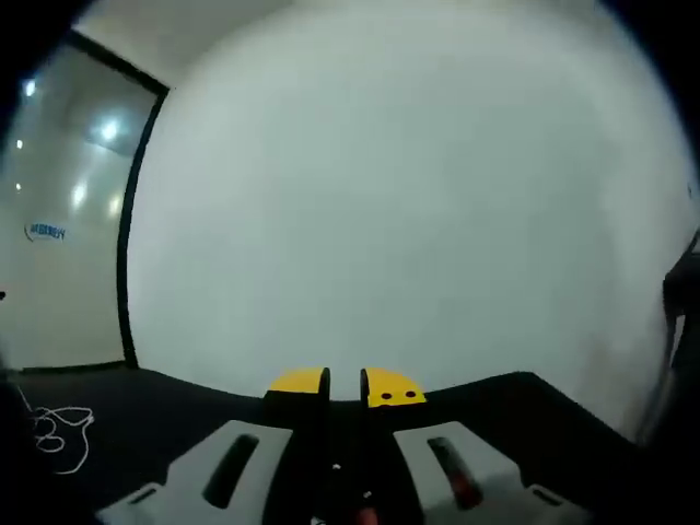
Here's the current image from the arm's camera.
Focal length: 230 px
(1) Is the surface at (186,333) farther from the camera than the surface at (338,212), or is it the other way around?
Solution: the surface at (186,333)
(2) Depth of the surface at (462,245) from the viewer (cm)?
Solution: 36 cm
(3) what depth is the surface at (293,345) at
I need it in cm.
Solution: 41 cm
